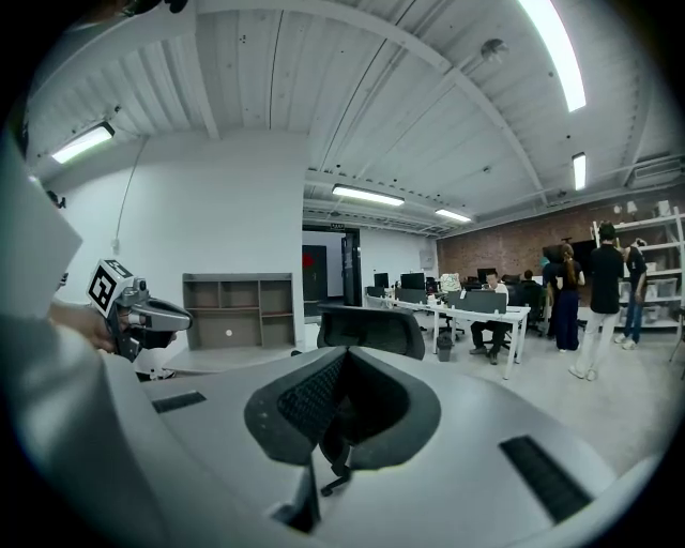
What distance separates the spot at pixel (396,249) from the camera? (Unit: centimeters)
491.0
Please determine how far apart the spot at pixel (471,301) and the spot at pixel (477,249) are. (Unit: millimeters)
3147
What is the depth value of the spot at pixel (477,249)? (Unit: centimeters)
382.4
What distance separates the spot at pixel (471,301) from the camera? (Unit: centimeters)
173.3
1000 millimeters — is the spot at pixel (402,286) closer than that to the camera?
No.
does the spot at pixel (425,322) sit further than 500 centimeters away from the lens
No.
